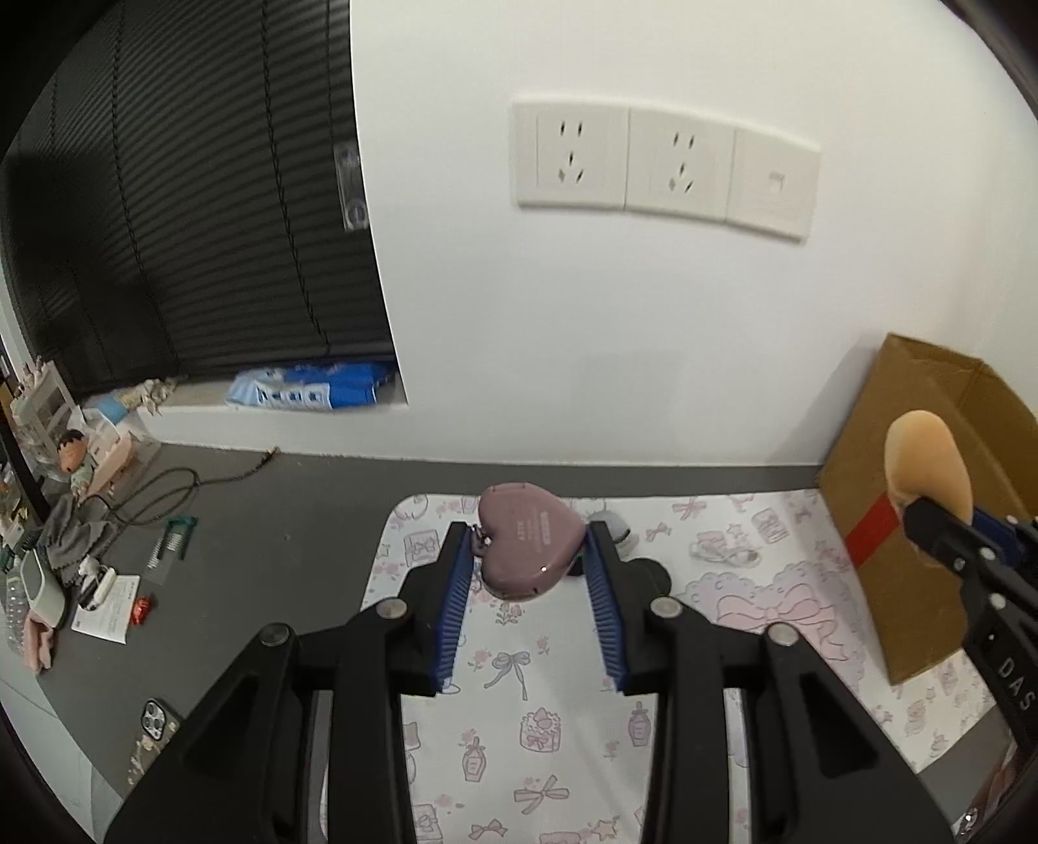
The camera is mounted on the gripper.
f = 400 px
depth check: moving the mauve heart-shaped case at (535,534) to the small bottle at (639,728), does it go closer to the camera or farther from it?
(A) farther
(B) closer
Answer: A
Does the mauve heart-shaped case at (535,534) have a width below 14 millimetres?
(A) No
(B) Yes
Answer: A
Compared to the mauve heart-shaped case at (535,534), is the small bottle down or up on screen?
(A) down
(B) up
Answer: A
